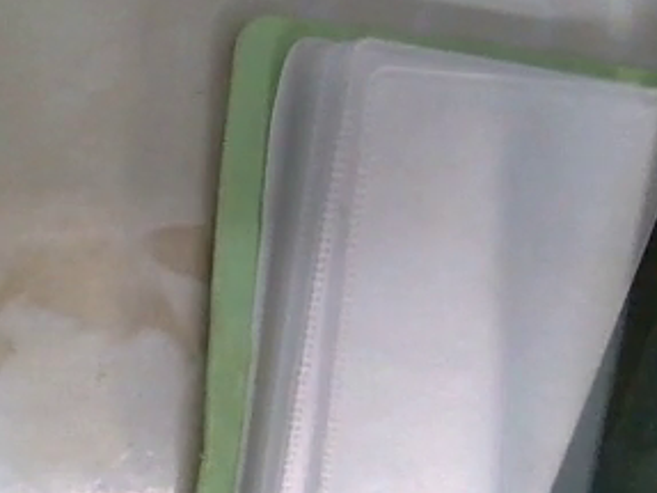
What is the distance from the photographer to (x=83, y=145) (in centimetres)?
11.9

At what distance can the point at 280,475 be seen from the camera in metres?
0.142

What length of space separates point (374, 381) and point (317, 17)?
5.7 centimetres

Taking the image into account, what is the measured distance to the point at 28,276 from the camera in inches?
4.69

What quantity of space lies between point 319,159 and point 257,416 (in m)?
0.041

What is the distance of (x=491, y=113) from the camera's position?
14.3 centimetres

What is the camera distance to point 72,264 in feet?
0.400

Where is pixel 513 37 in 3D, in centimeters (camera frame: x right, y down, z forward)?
(3.1, -3.4, 15.3)

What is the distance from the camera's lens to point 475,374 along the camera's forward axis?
153mm

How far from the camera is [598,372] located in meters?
0.166

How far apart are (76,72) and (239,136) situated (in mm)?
25

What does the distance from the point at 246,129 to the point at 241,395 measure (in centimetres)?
4.1

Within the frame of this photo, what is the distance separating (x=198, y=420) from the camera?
138 millimetres

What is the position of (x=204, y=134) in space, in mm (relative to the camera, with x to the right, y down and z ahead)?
(-17, -16, 128)

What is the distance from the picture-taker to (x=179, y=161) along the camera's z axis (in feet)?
0.416

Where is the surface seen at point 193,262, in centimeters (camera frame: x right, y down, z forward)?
(-2.0, 0.2, 13.1)

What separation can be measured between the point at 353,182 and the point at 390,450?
45 mm

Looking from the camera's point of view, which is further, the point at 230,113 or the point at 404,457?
the point at 404,457

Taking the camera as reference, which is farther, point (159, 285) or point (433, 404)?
point (433, 404)

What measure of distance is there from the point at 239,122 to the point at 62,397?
1.83 inches

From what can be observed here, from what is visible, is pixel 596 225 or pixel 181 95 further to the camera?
pixel 596 225
